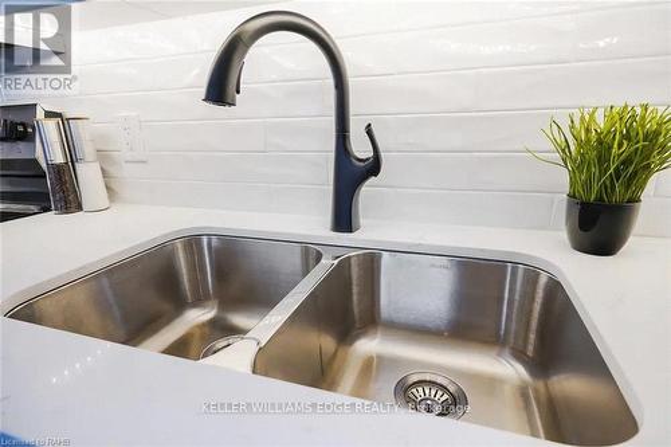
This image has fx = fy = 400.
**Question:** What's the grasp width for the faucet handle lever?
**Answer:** 2.7 cm

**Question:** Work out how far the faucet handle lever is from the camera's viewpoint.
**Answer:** 64.6 cm

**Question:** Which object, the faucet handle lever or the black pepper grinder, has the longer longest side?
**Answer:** The black pepper grinder

